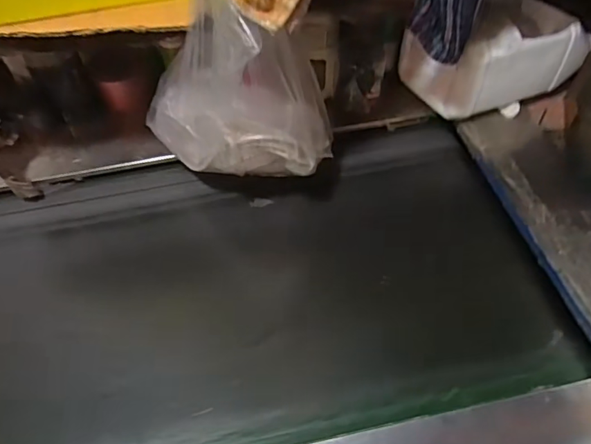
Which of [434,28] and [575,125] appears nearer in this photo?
[434,28]

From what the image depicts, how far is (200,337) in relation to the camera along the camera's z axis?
0.632 meters

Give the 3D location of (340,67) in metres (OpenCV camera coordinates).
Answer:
(0.075, -0.256, 0.814)

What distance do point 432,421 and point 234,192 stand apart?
1.444 ft

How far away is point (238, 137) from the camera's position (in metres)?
0.591

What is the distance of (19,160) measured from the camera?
0.799 meters

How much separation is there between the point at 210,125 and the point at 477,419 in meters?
0.458

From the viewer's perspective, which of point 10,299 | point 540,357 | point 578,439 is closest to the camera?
point 578,439

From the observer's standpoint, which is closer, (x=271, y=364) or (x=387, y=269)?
(x=271, y=364)

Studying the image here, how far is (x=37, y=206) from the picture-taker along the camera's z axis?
748 millimetres

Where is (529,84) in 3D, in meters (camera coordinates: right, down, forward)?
(0.389, -0.225, 0.808)

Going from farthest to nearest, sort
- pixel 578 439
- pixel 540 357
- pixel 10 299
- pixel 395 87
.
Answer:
pixel 395 87 > pixel 10 299 > pixel 540 357 > pixel 578 439

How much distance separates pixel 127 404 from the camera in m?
0.548

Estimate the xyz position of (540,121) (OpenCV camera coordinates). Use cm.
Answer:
(44.2, -17.8, 86.9)

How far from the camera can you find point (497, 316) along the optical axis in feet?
2.142

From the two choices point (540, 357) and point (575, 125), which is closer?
point (540, 357)

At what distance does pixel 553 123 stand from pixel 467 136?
0.189m

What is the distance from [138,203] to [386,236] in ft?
1.362

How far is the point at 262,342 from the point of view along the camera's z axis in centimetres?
62.8

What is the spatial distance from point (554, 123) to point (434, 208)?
28.7 centimetres

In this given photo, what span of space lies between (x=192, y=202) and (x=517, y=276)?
0.500 metres

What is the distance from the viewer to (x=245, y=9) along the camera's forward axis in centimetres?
46.8

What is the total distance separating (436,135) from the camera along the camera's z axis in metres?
0.815
